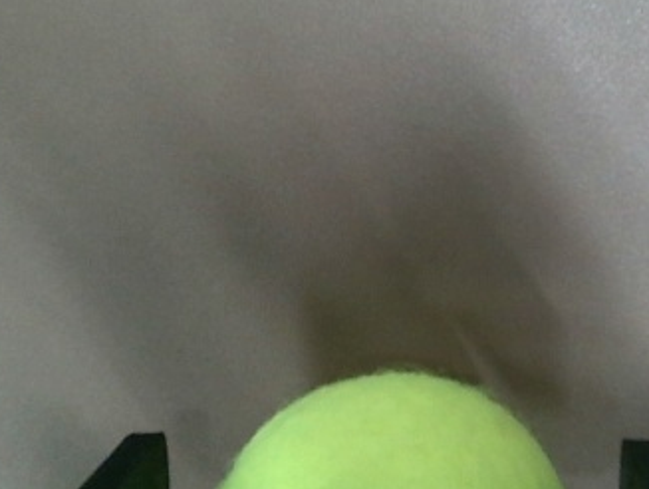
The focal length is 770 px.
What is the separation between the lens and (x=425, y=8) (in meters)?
0.15

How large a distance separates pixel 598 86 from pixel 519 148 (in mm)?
20

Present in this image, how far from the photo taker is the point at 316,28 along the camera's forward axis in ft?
0.51

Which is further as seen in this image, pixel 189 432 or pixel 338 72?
pixel 189 432

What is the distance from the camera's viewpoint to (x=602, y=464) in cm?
16.2

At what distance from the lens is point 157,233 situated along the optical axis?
0.17m

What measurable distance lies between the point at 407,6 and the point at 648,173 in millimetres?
59

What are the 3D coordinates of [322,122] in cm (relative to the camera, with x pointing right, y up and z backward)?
(0.0, 2.5, -16.0)

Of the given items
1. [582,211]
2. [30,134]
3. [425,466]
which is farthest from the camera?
[30,134]

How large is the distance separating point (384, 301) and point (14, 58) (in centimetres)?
9.4

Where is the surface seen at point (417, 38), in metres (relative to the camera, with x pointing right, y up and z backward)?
(0.019, 0.042, -0.152)

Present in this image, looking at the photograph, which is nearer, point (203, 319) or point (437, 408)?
point (437, 408)

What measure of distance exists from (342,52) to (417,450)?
0.262 ft

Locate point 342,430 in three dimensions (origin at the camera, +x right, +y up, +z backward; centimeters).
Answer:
(0.3, -2.9, -12.6)

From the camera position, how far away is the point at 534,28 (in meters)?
0.15

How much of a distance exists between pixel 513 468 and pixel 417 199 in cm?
5.9

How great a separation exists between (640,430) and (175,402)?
0.10 metres

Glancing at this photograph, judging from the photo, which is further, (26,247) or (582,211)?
(26,247)

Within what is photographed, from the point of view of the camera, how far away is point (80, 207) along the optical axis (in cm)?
17.6

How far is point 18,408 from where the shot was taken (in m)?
0.19

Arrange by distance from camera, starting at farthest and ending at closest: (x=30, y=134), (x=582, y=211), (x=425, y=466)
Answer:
(x=30, y=134)
(x=582, y=211)
(x=425, y=466)

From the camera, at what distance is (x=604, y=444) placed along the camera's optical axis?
161mm

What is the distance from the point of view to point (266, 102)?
6.38 inches
